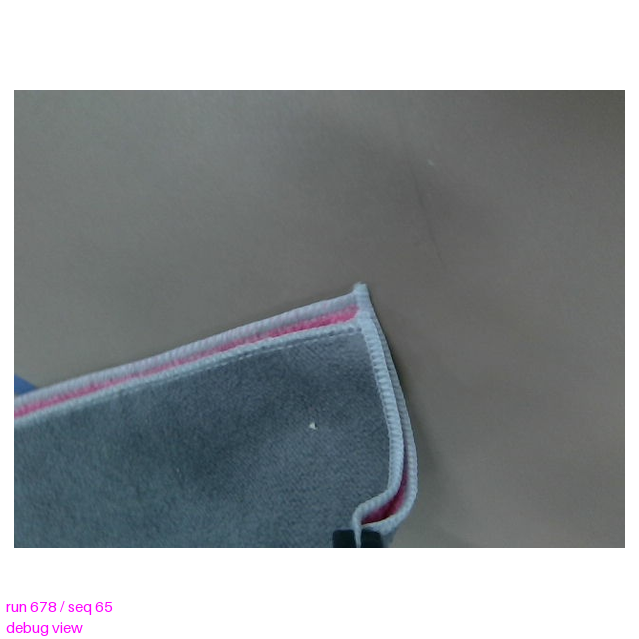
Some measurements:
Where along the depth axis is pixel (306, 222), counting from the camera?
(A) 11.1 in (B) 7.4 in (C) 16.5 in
(B) 7.4 in
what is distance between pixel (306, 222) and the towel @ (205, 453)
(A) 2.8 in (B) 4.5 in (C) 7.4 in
(B) 4.5 in
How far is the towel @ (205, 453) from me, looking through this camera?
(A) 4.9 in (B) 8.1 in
(B) 8.1 in
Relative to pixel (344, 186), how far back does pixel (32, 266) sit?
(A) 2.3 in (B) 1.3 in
(B) 1.3 in
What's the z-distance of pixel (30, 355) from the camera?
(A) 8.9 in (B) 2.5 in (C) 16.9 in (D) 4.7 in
(A) 8.9 in
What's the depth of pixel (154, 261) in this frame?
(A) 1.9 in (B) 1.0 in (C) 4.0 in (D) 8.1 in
(D) 8.1 in
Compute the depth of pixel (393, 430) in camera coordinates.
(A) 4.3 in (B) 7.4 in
(B) 7.4 in
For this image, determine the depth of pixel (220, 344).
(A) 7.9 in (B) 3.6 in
(A) 7.9 in
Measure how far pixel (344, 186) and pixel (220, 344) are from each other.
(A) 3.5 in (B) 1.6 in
(A) 3.5 in
